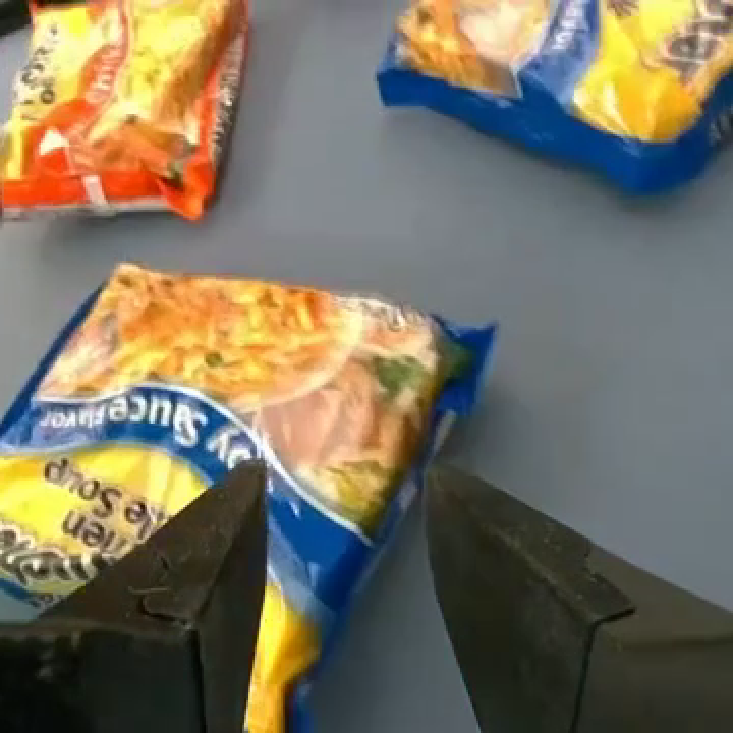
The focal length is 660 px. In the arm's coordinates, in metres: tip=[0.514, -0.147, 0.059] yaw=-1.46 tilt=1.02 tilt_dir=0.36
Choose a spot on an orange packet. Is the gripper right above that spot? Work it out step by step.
Orange packet: at (119, 102)
Where the gripper would land: (399, 557)
Gap right in the image ≈ -0.089 m
Gap up in the image ≈ 0.191 m
Image right, in the arm's axes = (cos(yaw), sin(yaw)) = (cos(-1.46), sin(-1.46)) = (0.111, -0.994)
Image up, in the arm's axes = (-sin(yaw), cos(yaw)) = (0.994, 0.111)
Move = gap right × image right + gap up × image up = -0.089 × (0.111, -0.994) + 0.191 × (0.994, 0.111) = (0.180, 0.110) m
Target = tip + move = (0.514, -0.147) + (0.180, 0.110) = (0.694, -0.037) m
Distance to move = √(0.180² + 0.110²) = 0.211 m
Lined up (within 0.02 m)? 0.211 ≥ 0.02, so no
